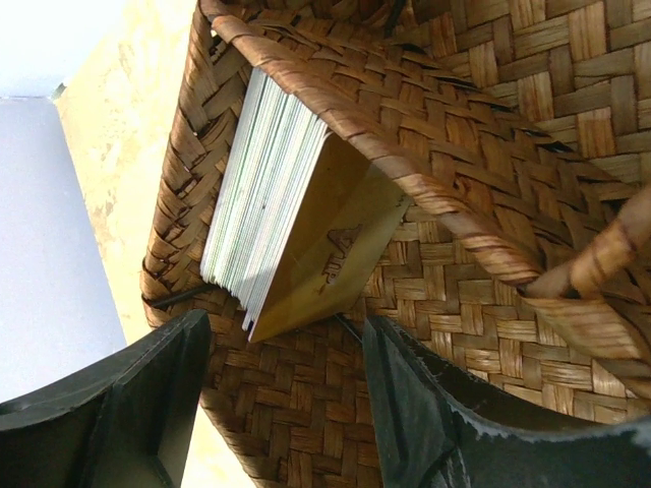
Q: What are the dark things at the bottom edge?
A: They are the two fingers of the gripper.
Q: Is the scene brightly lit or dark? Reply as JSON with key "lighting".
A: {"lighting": "bright"}
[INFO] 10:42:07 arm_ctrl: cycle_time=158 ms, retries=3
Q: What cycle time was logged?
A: The logged cycle time was 158 ms.
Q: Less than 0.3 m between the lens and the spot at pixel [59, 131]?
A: No.
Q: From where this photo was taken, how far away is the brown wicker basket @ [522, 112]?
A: Looks like 0.13 m.
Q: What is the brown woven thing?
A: a wicker basket
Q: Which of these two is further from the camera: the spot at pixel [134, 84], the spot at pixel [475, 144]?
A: The spot at pixel [134, 84], by depth.
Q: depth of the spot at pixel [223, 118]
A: Around 0.12 m.
